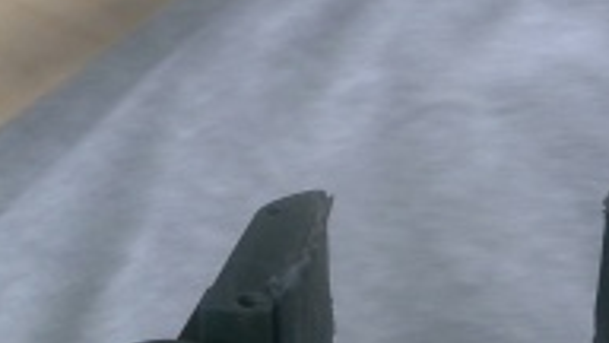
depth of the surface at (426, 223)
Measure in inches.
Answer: 6.8 in.
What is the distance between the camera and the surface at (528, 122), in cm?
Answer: 18.0 cm.
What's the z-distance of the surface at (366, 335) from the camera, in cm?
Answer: 16.2 cm.
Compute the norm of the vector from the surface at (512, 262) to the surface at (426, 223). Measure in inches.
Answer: 0.9 in.
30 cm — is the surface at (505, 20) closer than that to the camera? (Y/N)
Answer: Y.
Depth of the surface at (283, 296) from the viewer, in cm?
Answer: 7.4 cm.
